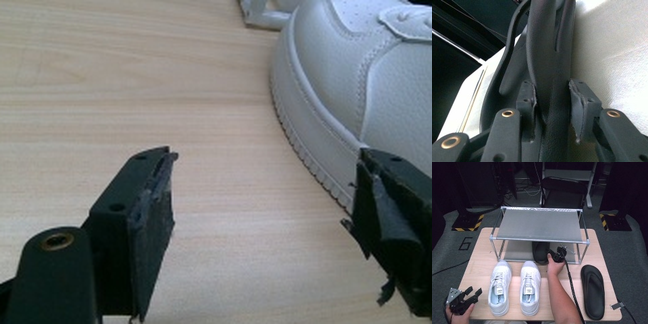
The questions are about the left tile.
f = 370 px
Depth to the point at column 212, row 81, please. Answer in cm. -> 21.6 cm
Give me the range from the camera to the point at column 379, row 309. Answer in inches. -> 5.2 in
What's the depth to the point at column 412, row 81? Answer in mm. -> 136 mm
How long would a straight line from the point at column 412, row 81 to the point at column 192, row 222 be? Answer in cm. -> 10.1 cm
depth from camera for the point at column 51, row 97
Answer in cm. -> 17.9 cm
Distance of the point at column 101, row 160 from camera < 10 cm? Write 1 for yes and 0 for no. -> 0
